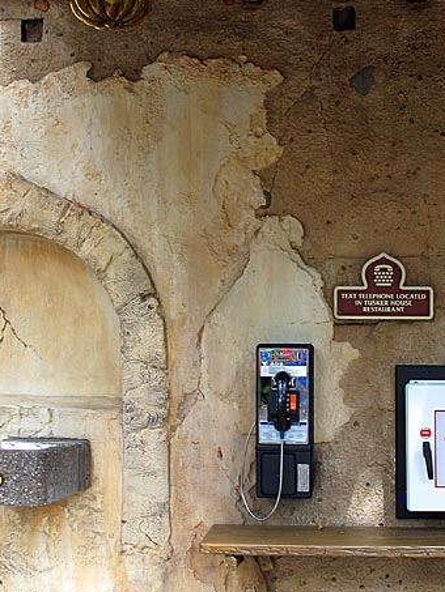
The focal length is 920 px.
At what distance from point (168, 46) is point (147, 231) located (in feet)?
2.99

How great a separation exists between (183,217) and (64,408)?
1132 millimetres

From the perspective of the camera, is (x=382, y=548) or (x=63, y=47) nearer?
(x=382, y=548)

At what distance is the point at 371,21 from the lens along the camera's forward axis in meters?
4.36

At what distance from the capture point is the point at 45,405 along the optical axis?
15.3 feet

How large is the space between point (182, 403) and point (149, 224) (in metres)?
0.88

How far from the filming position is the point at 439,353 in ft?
13.9

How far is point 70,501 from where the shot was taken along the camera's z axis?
14.9 ft

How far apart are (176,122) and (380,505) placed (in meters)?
2.06

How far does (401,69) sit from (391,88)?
0.32 ft

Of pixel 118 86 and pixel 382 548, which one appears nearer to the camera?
pixel 382 548

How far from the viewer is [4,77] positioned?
4.69 metres

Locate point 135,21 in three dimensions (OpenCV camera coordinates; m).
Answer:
(-0.37, -1.18, 3.99)

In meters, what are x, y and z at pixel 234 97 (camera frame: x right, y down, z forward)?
(0.06, -0.95, 4.44)

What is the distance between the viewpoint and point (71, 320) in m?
4.68

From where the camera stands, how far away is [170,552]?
4370 mm

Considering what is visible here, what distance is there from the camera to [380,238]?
14.1ft

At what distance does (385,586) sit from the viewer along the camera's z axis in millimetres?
4200

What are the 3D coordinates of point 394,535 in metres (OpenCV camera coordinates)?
(0.77, 1.07, 4.07)

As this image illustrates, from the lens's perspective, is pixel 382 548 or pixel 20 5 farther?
pixel 20 5

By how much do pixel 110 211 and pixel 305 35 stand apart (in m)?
1.26
